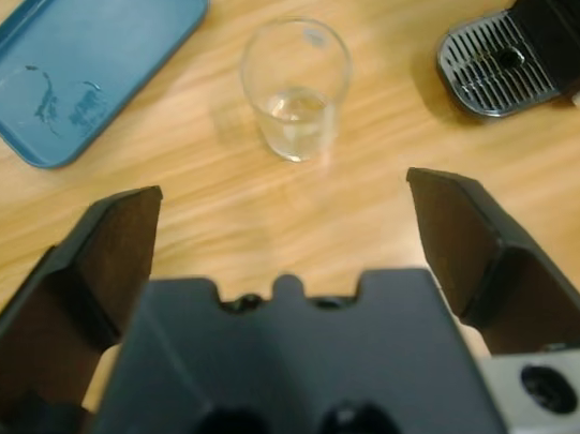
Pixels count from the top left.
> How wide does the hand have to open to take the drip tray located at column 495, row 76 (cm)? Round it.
7 cm
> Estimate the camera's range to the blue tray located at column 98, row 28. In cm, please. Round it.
32 cm
